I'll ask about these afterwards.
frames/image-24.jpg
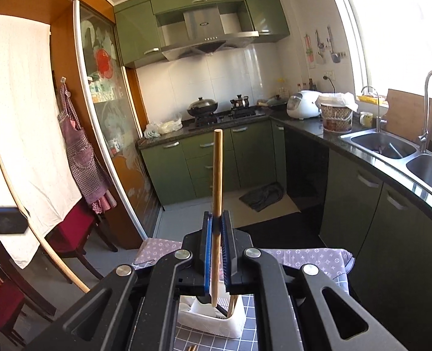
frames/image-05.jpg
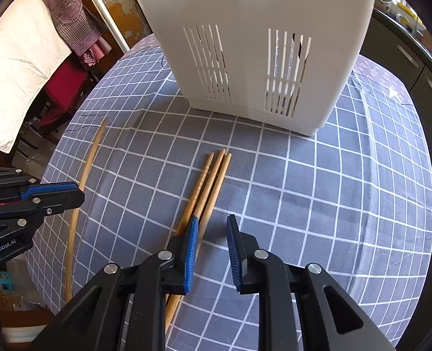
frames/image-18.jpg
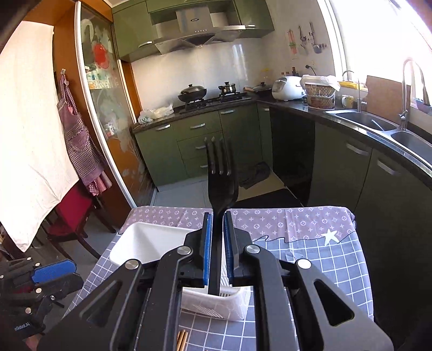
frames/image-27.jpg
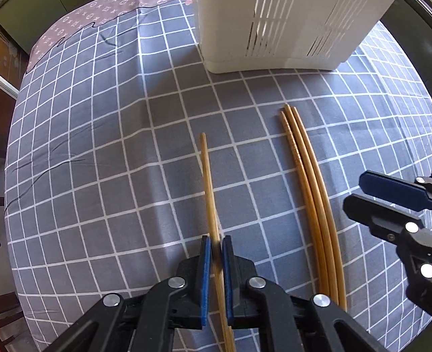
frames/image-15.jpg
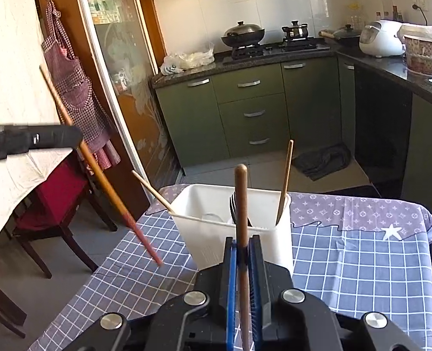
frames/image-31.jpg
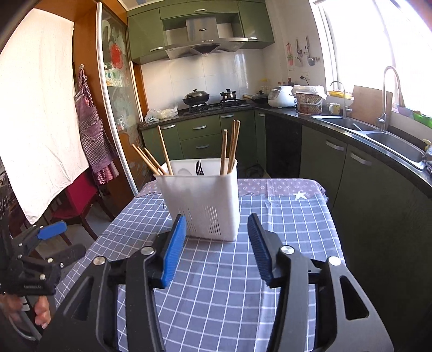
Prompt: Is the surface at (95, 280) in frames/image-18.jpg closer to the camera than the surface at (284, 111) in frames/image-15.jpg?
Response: Yes.

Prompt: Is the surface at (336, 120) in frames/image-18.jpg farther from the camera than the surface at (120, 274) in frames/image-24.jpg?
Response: Yes.

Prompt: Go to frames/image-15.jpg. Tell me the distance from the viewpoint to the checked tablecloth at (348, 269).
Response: 1.1 ft.

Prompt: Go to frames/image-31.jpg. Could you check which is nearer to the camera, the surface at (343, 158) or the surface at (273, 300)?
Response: The surface at (273, 300).

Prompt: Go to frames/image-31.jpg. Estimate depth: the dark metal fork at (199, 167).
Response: 1.0 ft.

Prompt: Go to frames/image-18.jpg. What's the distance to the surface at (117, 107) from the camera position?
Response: 4.1 ft.

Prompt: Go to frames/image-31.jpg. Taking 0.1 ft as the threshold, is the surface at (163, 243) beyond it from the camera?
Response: Yes.

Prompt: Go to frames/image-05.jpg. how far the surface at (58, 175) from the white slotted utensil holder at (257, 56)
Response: 0.9 ft.

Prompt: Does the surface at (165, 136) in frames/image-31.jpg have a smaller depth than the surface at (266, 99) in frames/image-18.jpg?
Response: No.

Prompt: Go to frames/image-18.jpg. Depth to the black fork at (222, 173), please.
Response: 0.4 ft.

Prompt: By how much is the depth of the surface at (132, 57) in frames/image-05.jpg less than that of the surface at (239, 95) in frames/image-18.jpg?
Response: 4.6 ft.

